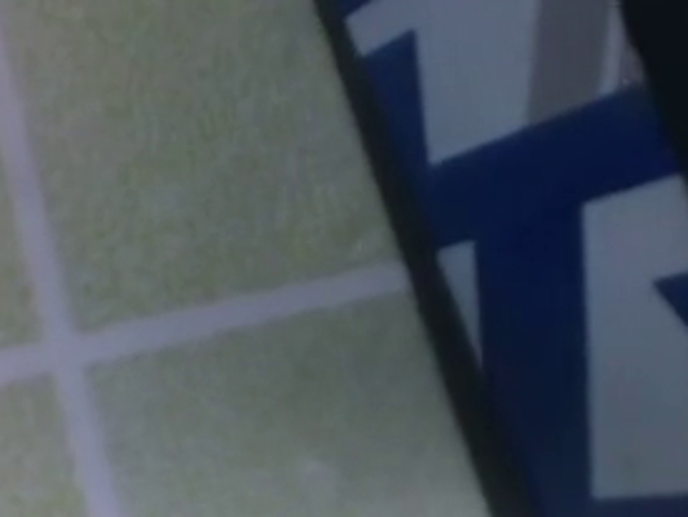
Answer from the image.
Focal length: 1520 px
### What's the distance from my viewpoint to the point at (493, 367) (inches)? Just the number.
5.5

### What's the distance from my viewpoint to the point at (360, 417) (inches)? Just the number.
5.7

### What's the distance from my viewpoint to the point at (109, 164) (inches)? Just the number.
5.3

